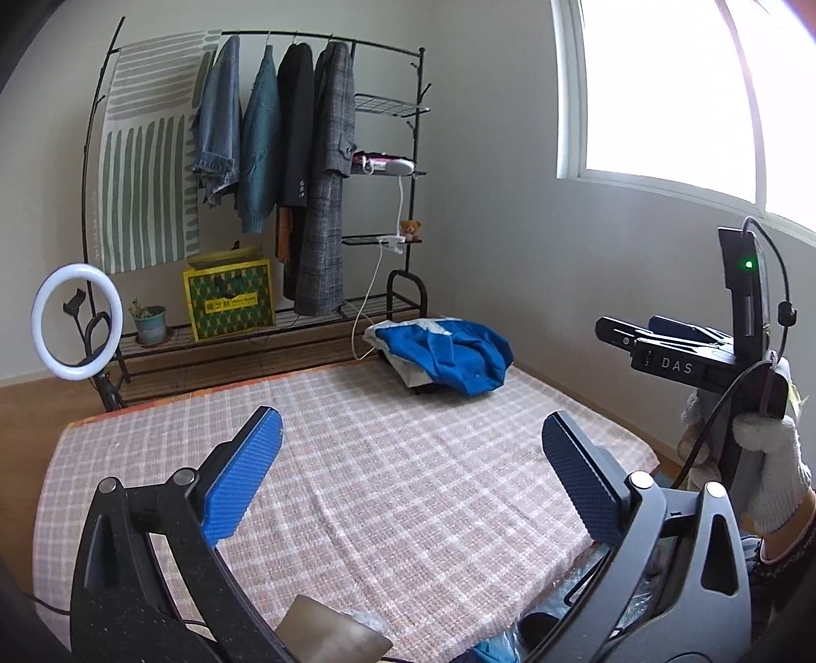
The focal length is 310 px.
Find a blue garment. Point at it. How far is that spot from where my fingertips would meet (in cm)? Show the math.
Where the fingertips would meet: pixel (408, 403), depth ≈ 13.1 cm
Blue garment: pixel (468, 357), depth ≈ 65.3 cm
Forward = object depth − fingertip depth = 65.3 − 13.1 = 52.2 cm
Right of the fingertips ≈ 12.6 cm
Down from the fingertips ≈ 4.1 cm
Straight-line distance = √(forward² + right² + down²) = √(52.2² + 12.6² + 4.1²) = 53.9 cm
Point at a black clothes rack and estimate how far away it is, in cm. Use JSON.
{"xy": [179, 371], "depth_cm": 104.8}
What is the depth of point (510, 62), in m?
1.05
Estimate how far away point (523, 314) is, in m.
1.33
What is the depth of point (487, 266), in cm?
147.4
